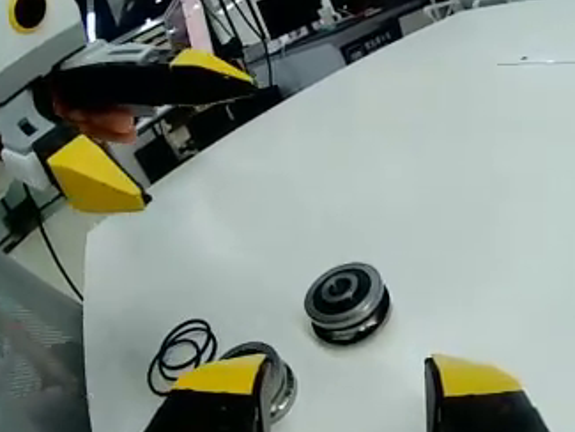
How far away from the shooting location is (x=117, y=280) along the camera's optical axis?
37.3 centimetres

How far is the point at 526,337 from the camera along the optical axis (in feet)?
0.414

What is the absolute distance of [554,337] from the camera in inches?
4.65

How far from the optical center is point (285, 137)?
1.716ft

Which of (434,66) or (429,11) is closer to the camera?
(434,66)

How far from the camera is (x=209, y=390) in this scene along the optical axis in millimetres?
91

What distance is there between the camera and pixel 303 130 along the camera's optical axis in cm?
51.2

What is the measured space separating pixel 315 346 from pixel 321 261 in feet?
0.230

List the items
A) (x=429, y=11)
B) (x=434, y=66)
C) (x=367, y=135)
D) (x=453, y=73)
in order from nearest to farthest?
(x=367, y=135) → (x=453, y=73) → (x=434, y=66) → (x=429, y=11)

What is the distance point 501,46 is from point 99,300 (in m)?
0.638

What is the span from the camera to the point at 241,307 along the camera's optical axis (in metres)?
0.241

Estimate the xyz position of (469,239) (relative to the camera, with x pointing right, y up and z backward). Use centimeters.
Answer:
(10.1, -1.5, -19.1)

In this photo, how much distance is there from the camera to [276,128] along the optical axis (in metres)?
0.592

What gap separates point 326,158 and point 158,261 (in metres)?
0.204

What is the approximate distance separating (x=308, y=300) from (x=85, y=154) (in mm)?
126

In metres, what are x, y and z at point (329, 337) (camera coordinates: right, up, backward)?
(0.020, -0.060, -0.177)

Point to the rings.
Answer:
(183,351)

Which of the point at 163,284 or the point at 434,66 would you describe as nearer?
the point at 163,284
